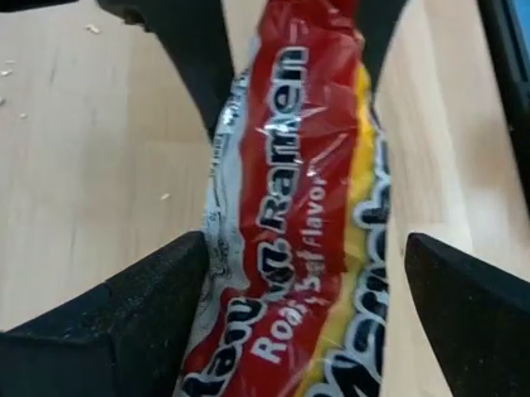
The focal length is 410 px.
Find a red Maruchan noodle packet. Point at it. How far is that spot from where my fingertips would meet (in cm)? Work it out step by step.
Where the fingertips would meet: at (302, 248), depth ~ 11.0 cm
Red Maruchan noodle packet: at (287, 342), depth ~ 8.2 cm
Ahead = object depth - fingertip depth = 8.2 - 11.0 = -2.8 cm
Right of the fingertips ~ -0.5 cm
Down from the fingertips ~ 1.4 cm
Straight-line distance = sqrt(ahead**2 + right**2 + down**2) = sqrt((-2.8)**2 + (-0.5)**2 + 1.4**2) = 3.2 cm
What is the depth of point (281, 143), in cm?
9.3
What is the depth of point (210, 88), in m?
0.121
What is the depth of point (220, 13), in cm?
11.0
